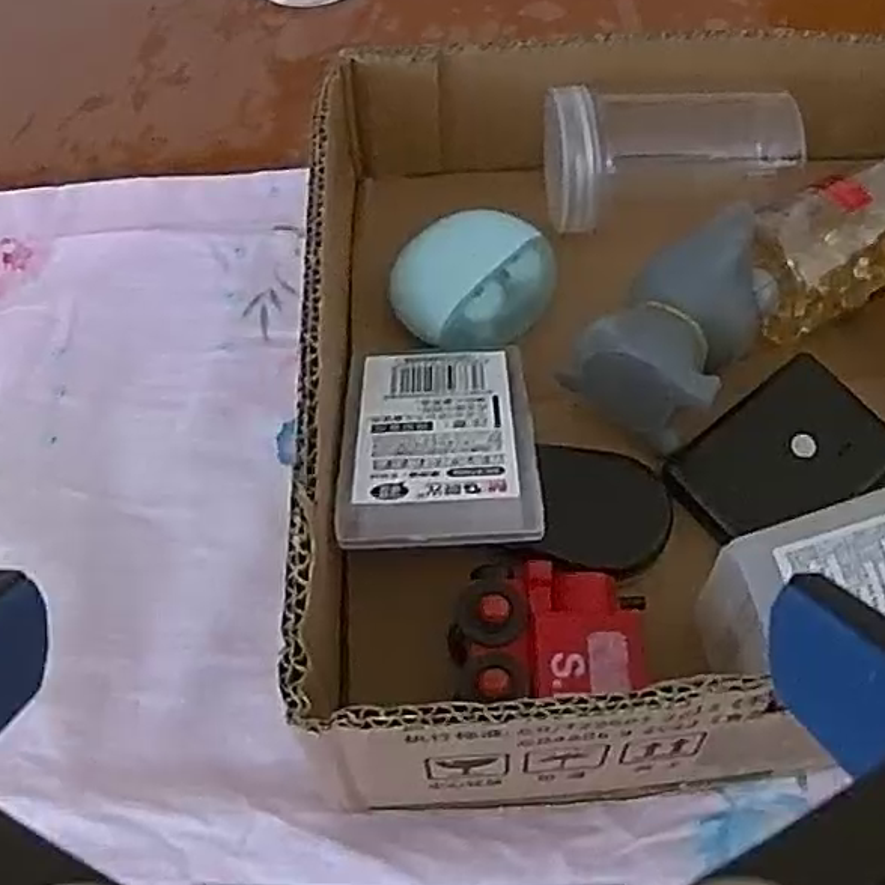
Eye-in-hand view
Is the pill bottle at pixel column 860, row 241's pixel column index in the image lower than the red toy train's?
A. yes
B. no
B. no
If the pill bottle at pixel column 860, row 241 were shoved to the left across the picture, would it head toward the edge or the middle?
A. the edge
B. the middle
B. the middle
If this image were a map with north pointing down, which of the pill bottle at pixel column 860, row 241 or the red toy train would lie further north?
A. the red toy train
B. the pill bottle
A. the red toy train
